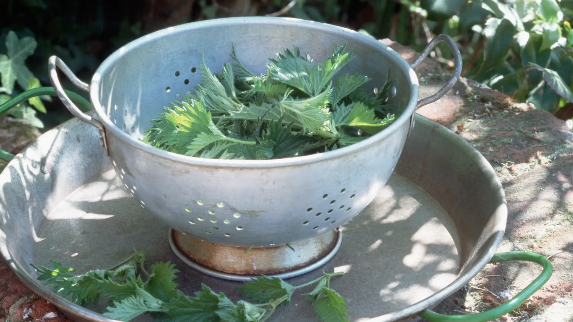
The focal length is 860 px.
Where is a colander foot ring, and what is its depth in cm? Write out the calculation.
Location: (274, 255)
Edge pixels: (178, 255), (339, 248)
Span in pixels = sqrt((339 - 178)^2 + (255 - 248)^2) = 161 px
True span ≈ 12.8 cm
Depth = focal length * true span / span in pixels = 860 * 12.8 / 161 = 68.4 cm
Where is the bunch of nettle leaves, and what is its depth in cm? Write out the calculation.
Location: (272, 110)
Edge pixels: (146, 131), (387, 97)
Span in pixels = sqrt((387 - 146)^2 + (131 - 97)^2) = 243 px
True span ≈ 18.4 cm
Depth = focal length * true span / span in pixels = 860 * 18.4 / 243 = 65.1 cm
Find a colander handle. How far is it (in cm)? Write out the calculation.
Location: (451, 78)
Edge pixels: (409, 136), (449, 36)
Span in pixels = sqrt((449 - 409)^2 + (136 - 36)^2) = 108 px
True span ≈ 8.4 cm
Depth = focal length * true span / span in pixels = 860 * 8.4 / 108 = 66.9 cm
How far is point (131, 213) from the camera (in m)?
0.757
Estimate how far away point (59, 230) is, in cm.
73.5
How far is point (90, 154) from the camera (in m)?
0.802
